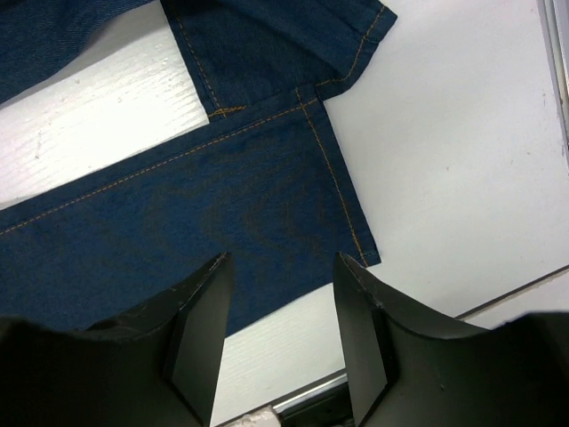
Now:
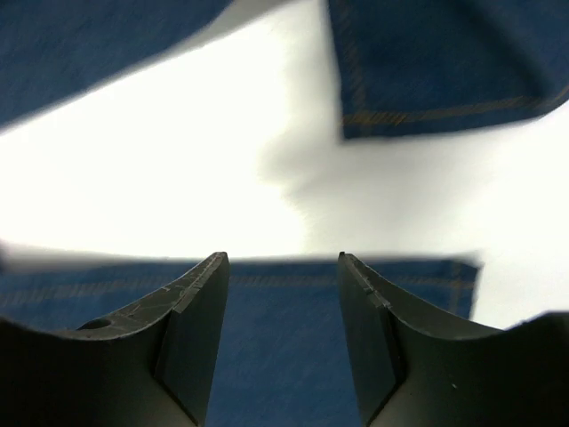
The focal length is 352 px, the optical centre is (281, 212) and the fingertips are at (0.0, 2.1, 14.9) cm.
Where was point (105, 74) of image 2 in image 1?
[7, 97]
